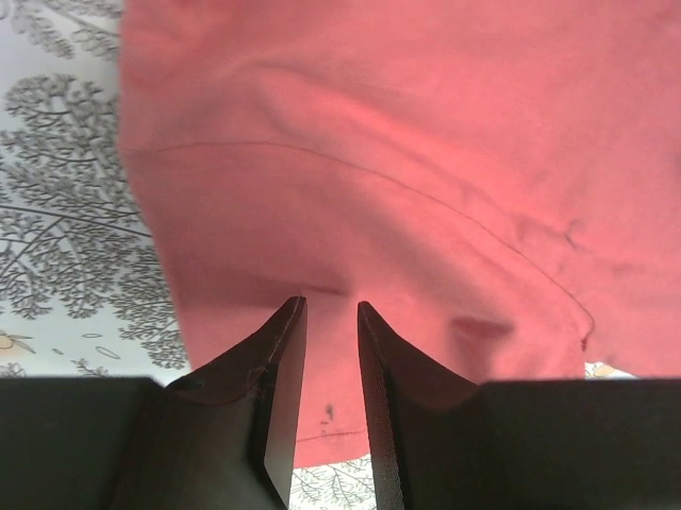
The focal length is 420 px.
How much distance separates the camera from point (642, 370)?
226 millimeters

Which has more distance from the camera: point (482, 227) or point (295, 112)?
Point (482, 227)

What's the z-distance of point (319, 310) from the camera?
157 millimeters

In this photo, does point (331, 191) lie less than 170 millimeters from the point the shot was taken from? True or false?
True

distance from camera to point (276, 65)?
105 millimeters

